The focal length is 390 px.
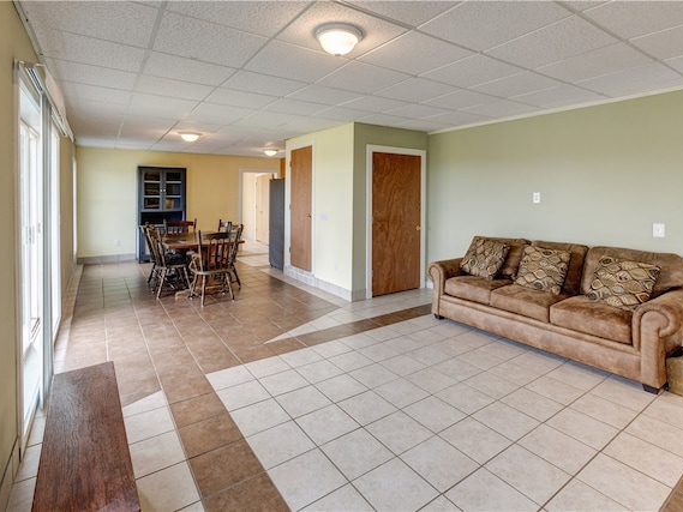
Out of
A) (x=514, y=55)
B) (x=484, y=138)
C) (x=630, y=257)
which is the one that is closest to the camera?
(x=514, y=55)

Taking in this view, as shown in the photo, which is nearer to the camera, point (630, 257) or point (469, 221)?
point (630, 257)

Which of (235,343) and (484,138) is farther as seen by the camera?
(484,138)

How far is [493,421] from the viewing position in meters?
2.44

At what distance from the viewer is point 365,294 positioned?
18.2 ft

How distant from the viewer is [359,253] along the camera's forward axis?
214 inches

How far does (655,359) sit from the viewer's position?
271 cm

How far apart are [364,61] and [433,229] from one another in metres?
3.46

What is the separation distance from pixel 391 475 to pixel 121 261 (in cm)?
818

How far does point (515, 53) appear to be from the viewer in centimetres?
270

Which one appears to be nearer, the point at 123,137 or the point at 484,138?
the point at 484,138

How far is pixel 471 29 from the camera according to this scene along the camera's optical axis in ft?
7.72

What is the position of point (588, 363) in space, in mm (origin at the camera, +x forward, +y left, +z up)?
(3097, -1981, -865)

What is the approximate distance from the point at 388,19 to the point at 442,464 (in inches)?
97.5

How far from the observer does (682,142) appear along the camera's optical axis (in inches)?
132

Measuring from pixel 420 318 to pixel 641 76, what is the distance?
302cm

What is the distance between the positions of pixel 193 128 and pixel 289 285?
273 cm

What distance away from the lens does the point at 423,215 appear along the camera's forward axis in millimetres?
6001

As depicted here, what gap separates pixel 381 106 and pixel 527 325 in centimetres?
270

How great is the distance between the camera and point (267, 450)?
2196 mm

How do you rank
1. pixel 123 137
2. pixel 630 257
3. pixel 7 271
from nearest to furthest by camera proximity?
pixel 7 271, pixel 630 257, pixel 123 137

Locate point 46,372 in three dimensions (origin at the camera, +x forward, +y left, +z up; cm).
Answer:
(273, 199, -79)

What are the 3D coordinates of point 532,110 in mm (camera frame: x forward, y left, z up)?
(4385, -2156, 1639)
